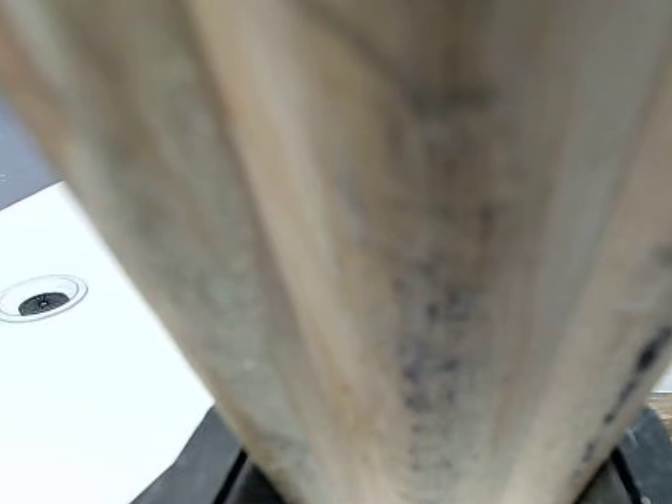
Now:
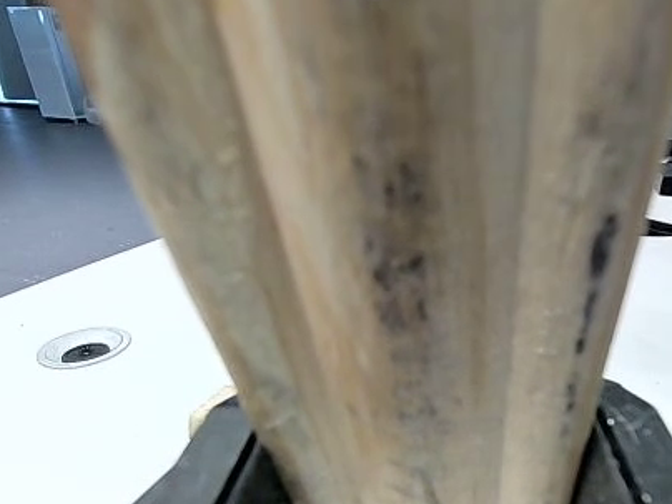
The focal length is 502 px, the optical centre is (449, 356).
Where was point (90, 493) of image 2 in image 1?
[102, 435]
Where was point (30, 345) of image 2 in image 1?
out of view
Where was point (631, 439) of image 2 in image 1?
on the gripper
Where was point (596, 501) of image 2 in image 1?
on the gripper
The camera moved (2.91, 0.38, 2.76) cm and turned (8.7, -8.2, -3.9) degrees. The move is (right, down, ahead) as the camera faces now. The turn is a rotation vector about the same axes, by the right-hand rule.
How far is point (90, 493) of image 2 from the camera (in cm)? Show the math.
In image 1: (102, 435)
Lens distortion: small
Corrected for the turn = (102, 435) rotated by (-8.7, 8.2, 3.9) degrees = (184, 485)
Disparity in x = 184 - 90 = 94 px
Pixels from centre = 184 - 449 = -265 px
Depth = (focal length × move right - pixels from centre × move ahead) / disparity = (502 × 2.91 - (-265) × 2.76) / 94 = (1460.82 - (-731.4)) / 94 = 2192.22 / 94 = 23.3 cm
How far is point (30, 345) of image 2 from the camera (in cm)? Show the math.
In image 1: out of view, so can't triangulate
Depth by eye ≈ 32.5 cm
